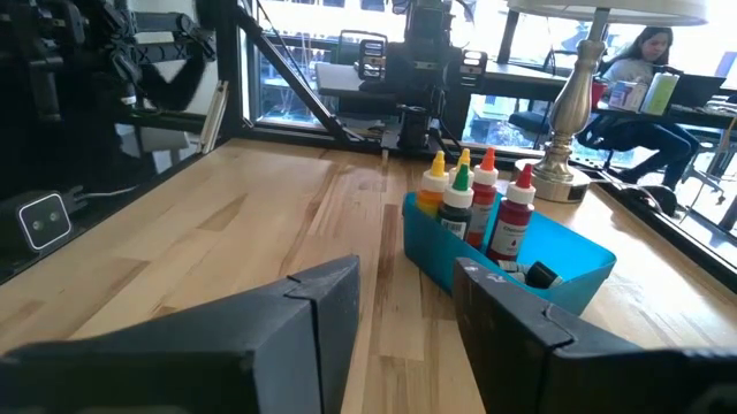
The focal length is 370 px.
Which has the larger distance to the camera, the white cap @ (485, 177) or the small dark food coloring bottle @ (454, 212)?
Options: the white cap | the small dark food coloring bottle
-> the white cap
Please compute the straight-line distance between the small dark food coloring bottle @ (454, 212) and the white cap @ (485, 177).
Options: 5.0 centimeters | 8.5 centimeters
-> 8.5 centimeters
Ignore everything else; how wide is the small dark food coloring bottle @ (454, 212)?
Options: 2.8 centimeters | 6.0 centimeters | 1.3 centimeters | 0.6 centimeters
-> 2.8 centimeters
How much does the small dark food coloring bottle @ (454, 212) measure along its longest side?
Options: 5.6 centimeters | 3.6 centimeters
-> 5.6 centimeters
